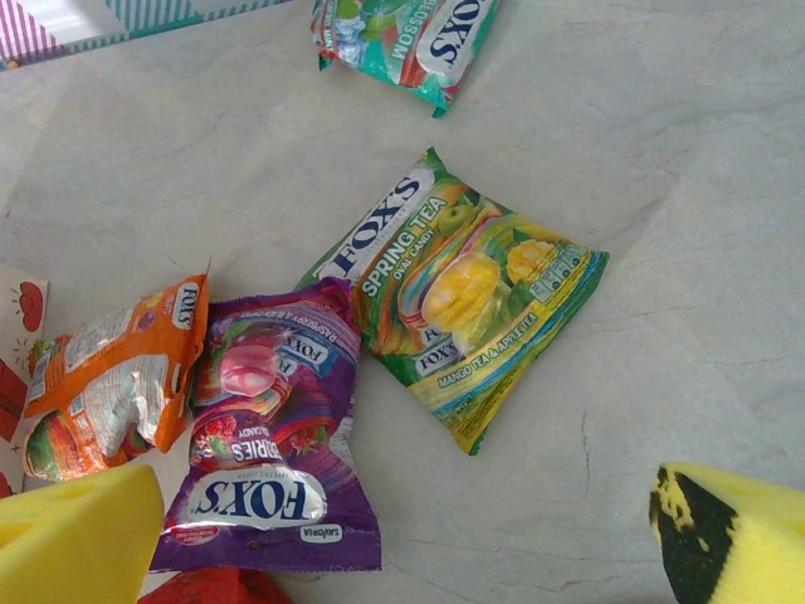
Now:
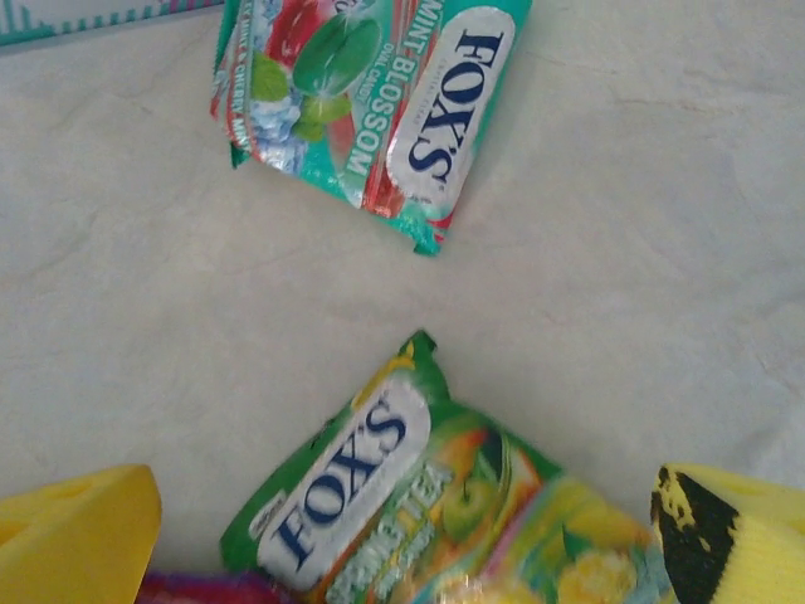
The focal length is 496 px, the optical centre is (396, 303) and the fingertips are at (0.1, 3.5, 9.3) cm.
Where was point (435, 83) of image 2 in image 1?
[449, 11]
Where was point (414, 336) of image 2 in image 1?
[429, 149]
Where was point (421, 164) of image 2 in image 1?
[438, 52]
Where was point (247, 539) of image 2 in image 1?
[310, 278]
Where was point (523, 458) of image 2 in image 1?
[493, 205]
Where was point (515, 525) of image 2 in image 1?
[483, 226]
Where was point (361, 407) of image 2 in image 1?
[392, 187]
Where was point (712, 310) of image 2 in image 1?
[623, 134]
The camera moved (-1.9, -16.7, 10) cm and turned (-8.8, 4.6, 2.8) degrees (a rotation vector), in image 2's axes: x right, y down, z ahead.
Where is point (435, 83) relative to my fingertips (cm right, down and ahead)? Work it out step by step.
In image 1: (449, 11)
Lens distortion: small
Without the rotation = (449, 11) rotated by (8.8, -4.6, -2.8) degrees = (395, -103)
Disparity in y = -103 - 83 = -186 px
Pixels from centre = -103 - 303 = -406 px
Depth = (focal length · move down - pixels from centre · move ahead) / disparity = (496 · (-16.7) - (-406) · 10) / (-186) = (-8283.2 - (-4060)) / (-186) = -4223.2 / (-186) = 22.7 cm
Right of the camera = (x - centre x) · depth / focal length = (435 - 396) · 22.7 / 496 = 1.8 cm
Down from the camera = (y - centre y) · depth / focal length = (83 - 303) · 22.7 / 496 = -10.1 cm
Offset = (right, down, depth) - fingertips = (1.8, -10.1, 22.7) - (0.1, 3.5, 9.3) = (1.7, -13.6, 13.4) cm
Between the fingers? no
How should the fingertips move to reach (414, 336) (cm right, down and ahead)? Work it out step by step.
In image 1: (429, 149)
Lens distortion: small
Without the rotation = (429, 149) rotated by (8.8, -4.6, -2.8) degrees = (380, 60)
Disparity in y = 60 - 336 = -276 px
Pixels from centre = 60 - 303 = -243 px
Depth = (focal length · move down - pixels from centre · move ahead) / disparity = (496 · (-16.7) - (-243) · 10) / (-276) = (-8283.2 - (-2430)) / (-276) = -5853.2 / (-276) = 21.2 cm
Right of the camera = (x - centre x) · depth / focal length = (414 - 396) · 21.2 / 496 = 0.8 cm
Down from the camera = (y - centre y) · depth / focal length = (336 - 303) · 21.2 / 496 = 1.4 cm
Offset = (right, down, depth) - fingertips = (0.8, 1.4, 21.2) - (0.1, 3.5, 9.3) = (0.7, -2.1, 11.9) cm
Between the fingers? no
